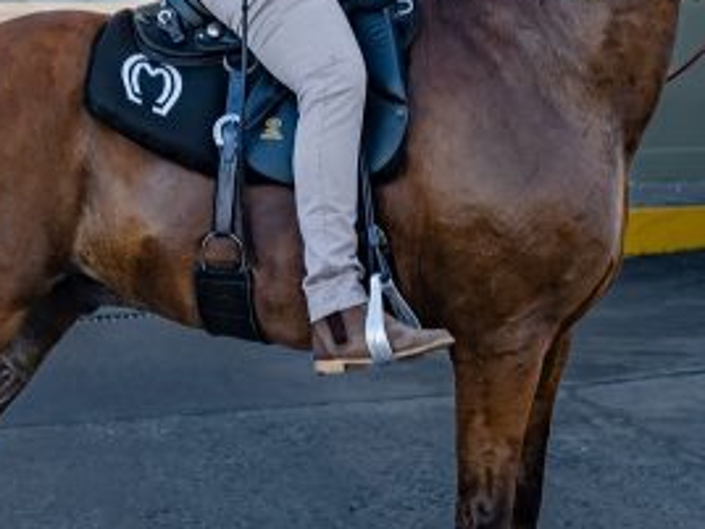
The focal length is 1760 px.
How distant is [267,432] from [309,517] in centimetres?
107

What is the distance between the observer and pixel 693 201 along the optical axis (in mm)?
10794

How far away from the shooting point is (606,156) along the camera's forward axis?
4033mm

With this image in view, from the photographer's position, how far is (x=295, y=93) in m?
3.95

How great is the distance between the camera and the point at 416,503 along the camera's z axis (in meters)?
5.74

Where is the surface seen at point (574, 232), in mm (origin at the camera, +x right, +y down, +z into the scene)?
(499, -72, 3966)

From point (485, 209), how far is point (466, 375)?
0.40m

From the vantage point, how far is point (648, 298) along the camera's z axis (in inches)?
361

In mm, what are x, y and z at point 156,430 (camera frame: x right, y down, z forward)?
(-745, 628, 6725)

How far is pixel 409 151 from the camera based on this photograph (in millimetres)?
3978

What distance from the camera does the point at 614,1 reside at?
160 inches

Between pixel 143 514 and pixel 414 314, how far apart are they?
1964 millimetres

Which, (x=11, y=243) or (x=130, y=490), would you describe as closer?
(x=11, y=243)

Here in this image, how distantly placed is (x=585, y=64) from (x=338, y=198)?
2.25 ft

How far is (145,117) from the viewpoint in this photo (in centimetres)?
406

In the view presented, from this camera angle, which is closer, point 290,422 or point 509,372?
point 509,372

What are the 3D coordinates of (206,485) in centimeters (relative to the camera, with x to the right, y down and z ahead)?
(-49, 74, 600)

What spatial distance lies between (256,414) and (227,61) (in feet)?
10.1

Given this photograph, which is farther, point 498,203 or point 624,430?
point 624,430

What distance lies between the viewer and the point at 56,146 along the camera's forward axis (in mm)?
4153

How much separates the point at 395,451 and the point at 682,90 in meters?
5.63
